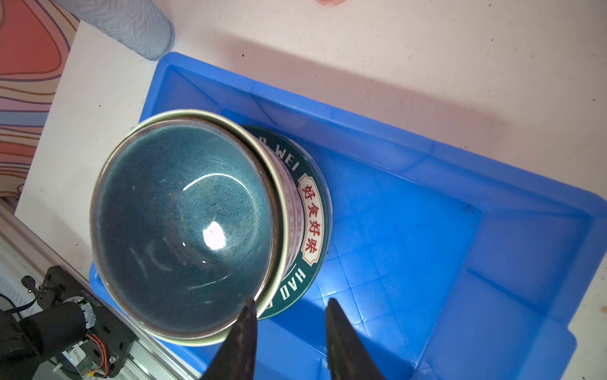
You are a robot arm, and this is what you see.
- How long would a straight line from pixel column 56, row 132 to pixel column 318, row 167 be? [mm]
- I get 481 mm.
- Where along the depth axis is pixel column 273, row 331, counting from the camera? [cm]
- Somewhere near 25.3 cm.
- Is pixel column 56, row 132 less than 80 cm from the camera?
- yes
